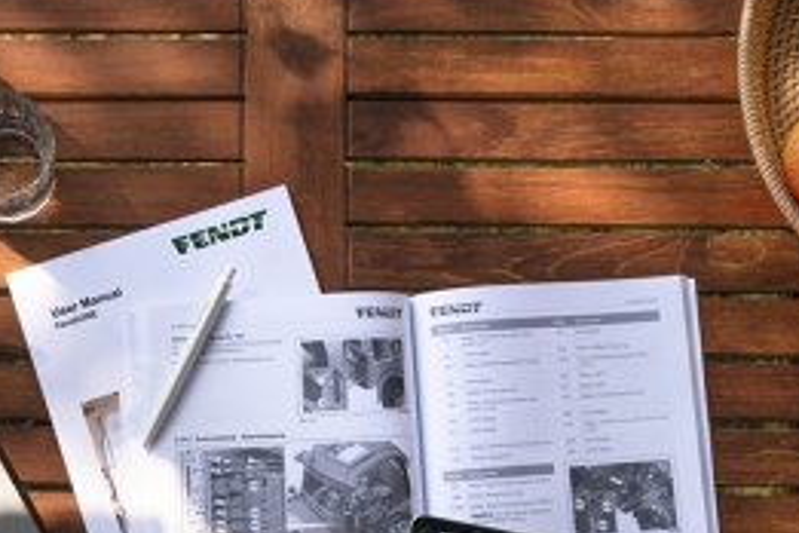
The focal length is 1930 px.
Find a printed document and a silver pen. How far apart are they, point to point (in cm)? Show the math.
Printed document: at (384, 454), depth ≈ 136.8 cm
Silver pen: at (188, 356), depth ≈ 136.4 cm
Gap in the image plane ≈ 15.5 cm
Depth gap = 136.8 - 136.4 = 0.4 cm
Straight-line distance = √(gap in the image plane² + depth gap²) = √(15.5² + 0.4²) = 15.5 cm
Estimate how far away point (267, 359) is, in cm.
137.5
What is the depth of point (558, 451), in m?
1.365
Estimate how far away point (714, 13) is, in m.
1.410
